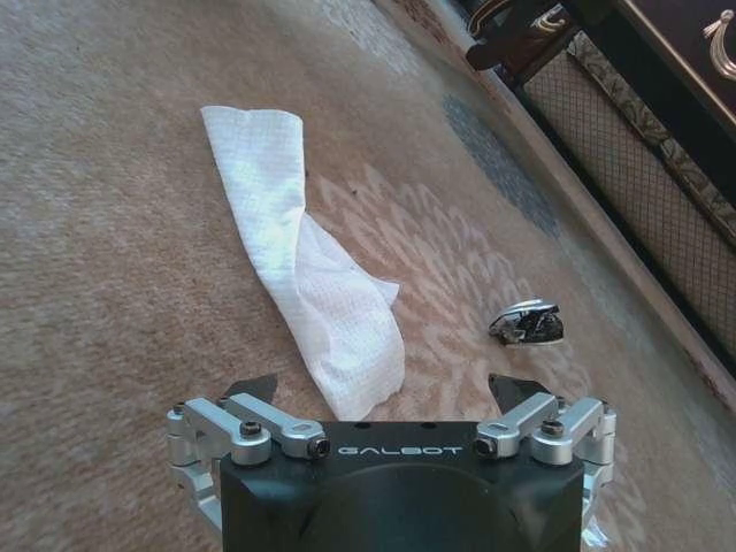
The photo places the carpet at <104, 288> at a depth of 7.6 in.
A straight line from the crumpled white paper towel at <303, 269> to the carpet at <104, 288> would be 4.6 in long.
Looking at the surface at <569, 94> and the surface at <484, 22>, the one further back is the surface at <484, 22>.
Along the camera's viewing axis, the crumpled white paper towel at <303, 269> is 11.2 in out.
The surface at <650, 130> has a depth from the camera of 64.7 in.
